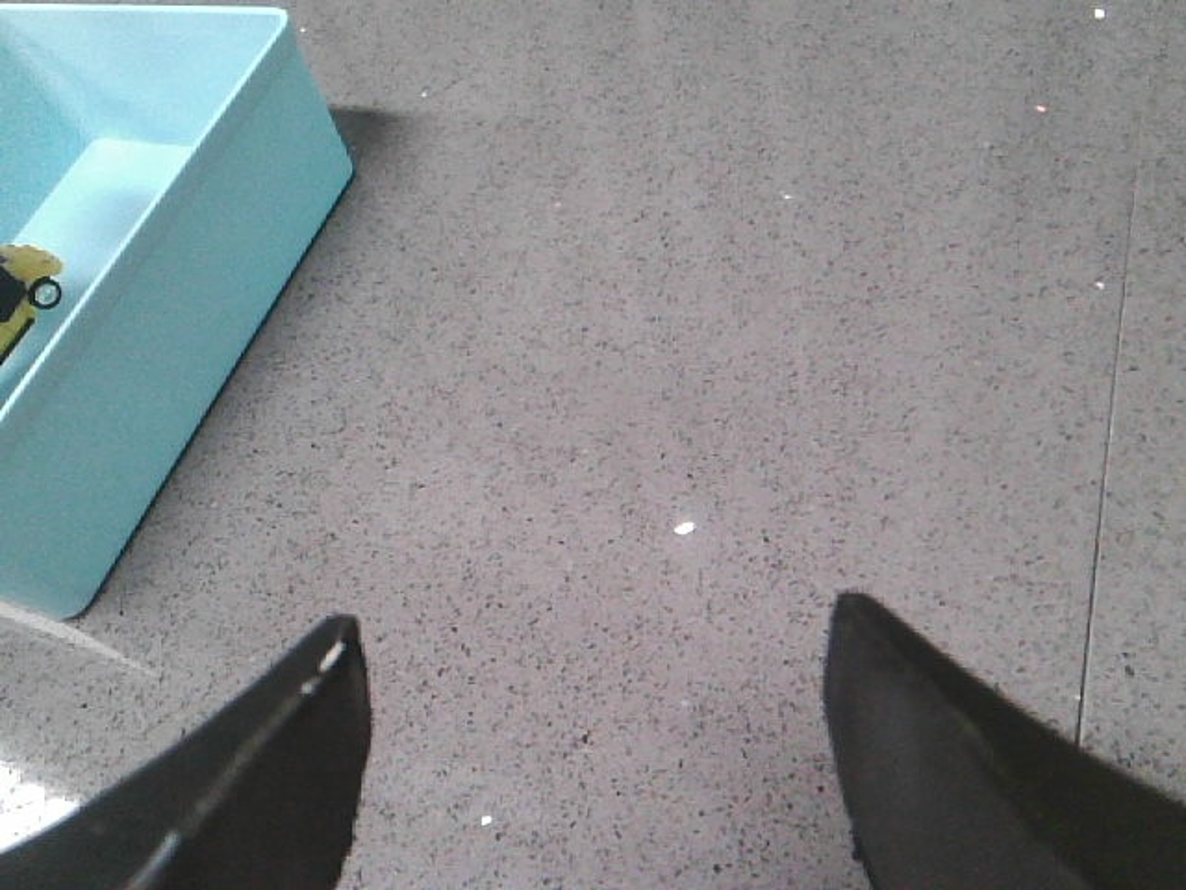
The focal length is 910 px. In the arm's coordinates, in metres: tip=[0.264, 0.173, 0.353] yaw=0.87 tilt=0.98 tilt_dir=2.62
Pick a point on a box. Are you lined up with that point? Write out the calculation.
Box: at (206, 316)
Spot straight below the gripper: below the picture
Error right in the picture ≈ -0.253 m
Error up in the picture ≈ 0.268 m
Picture right, in the arm's axes = (cos(yaw), sin(yaw)) = (cos(0.87), sin(0.87)) = (0.645, 0.764)
Picture up, in the arm's axes = (-sin(yaw), cos(yaw)) = (-0.764, 0.645)
Move = error right × picture right + error up × picture up = -0.253 × (0.645, 0.764) + 0.268 × (-0.764, 0.645) = (-0.368, -0.020) m
Goal = tip + move = (0.264, 0.173) + (-0.368, -0.020) = (-0.104, 0.153) m
Distance to move = √((-0.368)² + (-0.020)²) = 0.369 m
Lined up (within 0.02 m)? 0.369 ≥ 0.02, so no
